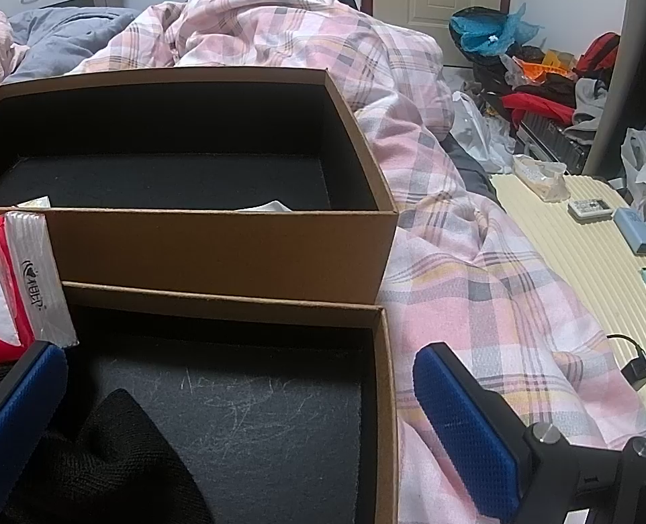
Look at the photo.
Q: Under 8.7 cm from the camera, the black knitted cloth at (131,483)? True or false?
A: False
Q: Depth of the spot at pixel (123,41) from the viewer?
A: Maybe 43.3 cm.
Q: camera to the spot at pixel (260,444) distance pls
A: Close to 14.8 cm.
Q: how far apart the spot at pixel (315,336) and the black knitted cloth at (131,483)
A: My estimate is 9.6 cm.
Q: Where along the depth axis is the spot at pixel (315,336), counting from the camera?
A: 17.6 cm from the camera.
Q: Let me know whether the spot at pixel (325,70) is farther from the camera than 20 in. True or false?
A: False
